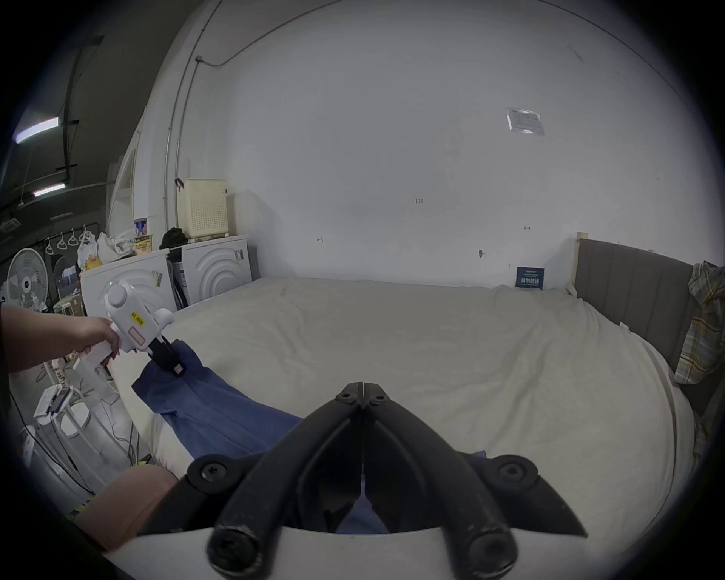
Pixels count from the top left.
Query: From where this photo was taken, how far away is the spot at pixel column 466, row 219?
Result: Around 102.4 cm
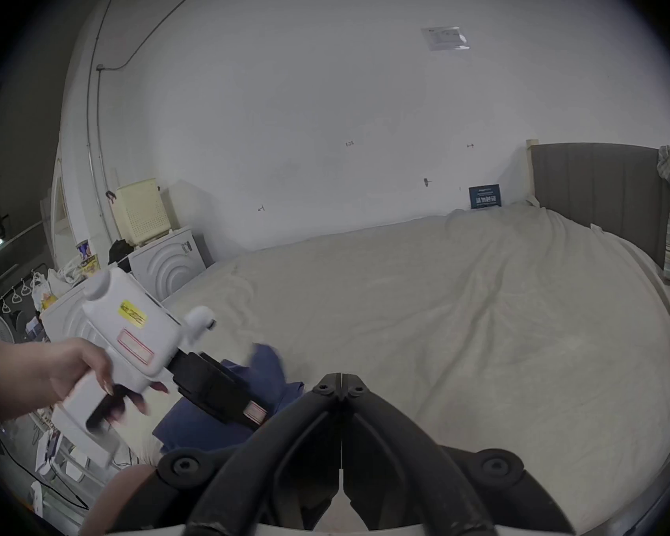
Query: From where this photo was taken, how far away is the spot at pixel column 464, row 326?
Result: Around 32.7 cm
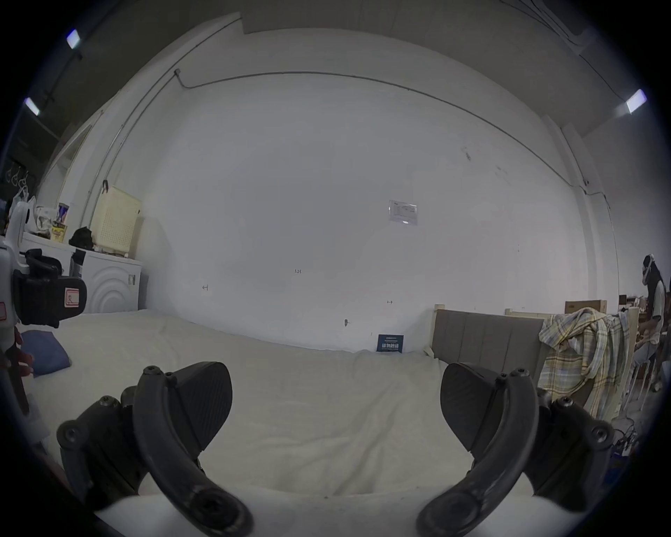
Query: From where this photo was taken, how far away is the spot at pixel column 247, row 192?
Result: Around 128.8 cm
